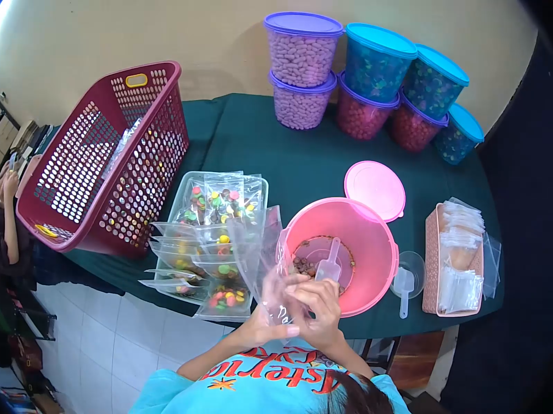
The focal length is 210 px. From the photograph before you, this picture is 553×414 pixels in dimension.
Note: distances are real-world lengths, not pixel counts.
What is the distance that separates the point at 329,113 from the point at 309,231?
0.441 meters

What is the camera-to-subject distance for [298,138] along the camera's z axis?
0.662m

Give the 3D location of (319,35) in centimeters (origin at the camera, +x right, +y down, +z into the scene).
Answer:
(11.2, -40.4, 37.4)

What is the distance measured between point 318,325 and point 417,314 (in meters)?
0.432

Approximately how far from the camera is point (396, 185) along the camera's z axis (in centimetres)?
57.0

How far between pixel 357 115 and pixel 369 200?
0.852 feet

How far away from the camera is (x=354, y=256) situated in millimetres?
498

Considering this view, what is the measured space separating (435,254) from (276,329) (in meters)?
0.489

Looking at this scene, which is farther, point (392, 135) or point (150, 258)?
point (392, 135)

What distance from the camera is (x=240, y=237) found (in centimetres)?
45.0

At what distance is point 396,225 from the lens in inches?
21.27

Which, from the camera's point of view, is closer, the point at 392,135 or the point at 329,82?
the point at 329,82

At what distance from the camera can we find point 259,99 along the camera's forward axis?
0.729m

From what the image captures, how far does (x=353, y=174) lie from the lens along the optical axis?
0.590m

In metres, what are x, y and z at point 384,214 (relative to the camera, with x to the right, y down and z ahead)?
(0.306, 0.024, 0.545)

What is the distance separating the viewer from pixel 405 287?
455mm

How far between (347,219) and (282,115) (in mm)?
380

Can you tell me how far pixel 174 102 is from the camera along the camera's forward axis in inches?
18.72

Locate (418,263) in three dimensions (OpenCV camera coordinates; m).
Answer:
(0.382, 0.152, 0.462)

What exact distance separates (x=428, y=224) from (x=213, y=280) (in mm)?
618
